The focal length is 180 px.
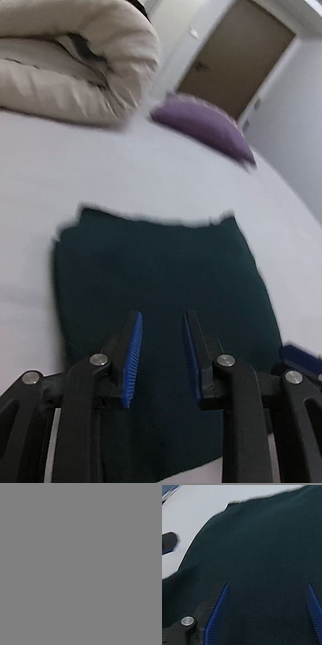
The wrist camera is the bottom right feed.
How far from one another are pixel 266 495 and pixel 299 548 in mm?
217

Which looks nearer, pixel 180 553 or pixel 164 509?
pixel 180 553

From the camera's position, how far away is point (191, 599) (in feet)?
0.799

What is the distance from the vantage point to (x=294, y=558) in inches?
7.61

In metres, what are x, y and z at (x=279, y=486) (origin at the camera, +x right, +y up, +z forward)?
(0.082, 0.177, 0.364)

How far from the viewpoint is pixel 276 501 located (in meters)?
0.285

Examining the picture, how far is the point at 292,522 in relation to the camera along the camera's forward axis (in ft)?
0.726

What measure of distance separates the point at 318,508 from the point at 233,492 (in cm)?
30.0

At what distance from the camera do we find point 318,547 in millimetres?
180

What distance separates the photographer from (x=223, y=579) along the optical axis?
0.234 meters

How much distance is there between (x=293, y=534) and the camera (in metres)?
0.210

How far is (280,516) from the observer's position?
0.241 metres

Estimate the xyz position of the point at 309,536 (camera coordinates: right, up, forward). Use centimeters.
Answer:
(7.8, 3.2, 19.2)

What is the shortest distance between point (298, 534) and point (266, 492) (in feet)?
0.694

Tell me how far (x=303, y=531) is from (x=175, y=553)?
0.996ft

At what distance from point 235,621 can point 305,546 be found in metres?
0.117

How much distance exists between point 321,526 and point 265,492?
8.75 inches

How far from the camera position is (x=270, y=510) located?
0.886 ft

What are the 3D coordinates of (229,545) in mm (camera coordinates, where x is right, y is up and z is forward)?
(-20, 31, 273)
